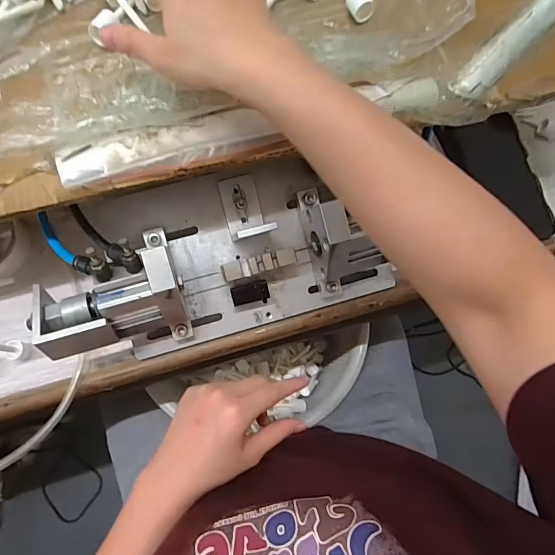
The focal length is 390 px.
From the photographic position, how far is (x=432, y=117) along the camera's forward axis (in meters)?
0.331

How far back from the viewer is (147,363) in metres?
0.384

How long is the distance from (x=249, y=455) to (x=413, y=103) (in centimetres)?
30.9

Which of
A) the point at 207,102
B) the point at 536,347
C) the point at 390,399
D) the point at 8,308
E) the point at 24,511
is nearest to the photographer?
the point at 536,347

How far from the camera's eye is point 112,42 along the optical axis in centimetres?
27.8

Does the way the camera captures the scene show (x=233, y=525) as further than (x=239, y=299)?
No

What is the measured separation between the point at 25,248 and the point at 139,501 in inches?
11.11

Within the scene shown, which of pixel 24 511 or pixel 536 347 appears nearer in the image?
pixel 536 347

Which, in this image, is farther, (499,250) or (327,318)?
(327,318)

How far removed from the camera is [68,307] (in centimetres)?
32.4

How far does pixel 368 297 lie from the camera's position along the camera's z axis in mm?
432

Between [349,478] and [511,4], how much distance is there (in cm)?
42.1

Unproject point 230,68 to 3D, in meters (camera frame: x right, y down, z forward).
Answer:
(-0.030, -0.128, 0.242)

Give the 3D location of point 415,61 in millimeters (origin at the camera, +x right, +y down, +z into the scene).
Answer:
(114, -183, 352)

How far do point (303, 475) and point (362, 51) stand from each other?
355mm

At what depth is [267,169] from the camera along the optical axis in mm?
396

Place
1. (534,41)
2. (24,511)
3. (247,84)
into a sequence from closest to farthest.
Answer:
(247,84) → (534,41) → (24,511)

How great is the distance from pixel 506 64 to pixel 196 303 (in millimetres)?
338

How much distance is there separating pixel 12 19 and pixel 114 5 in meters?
0.087

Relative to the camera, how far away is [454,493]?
24.4 cm

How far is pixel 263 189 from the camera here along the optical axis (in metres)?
0.399

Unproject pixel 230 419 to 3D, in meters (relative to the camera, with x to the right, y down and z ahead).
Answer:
(-0.038, 0.109, 0.296)

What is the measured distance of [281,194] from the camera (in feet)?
1.330
